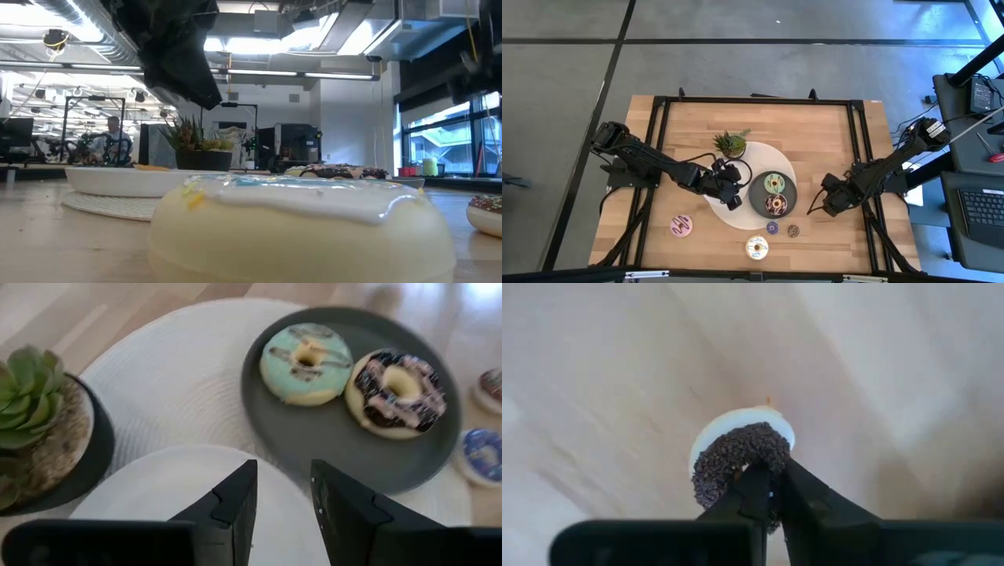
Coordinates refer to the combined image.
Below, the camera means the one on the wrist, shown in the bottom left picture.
**Question:** Left/right offset of the white plate at pixel column 157, row 495 with respect to the end effector? In mm, please.
**Answer:** 85 millimetres to the left.

**Question:** What's the along-axis gap between the gripper tips and the white plate at pixel column 157, row 495? In mm, please.
**Answer:** Approx. 71 millimetres.

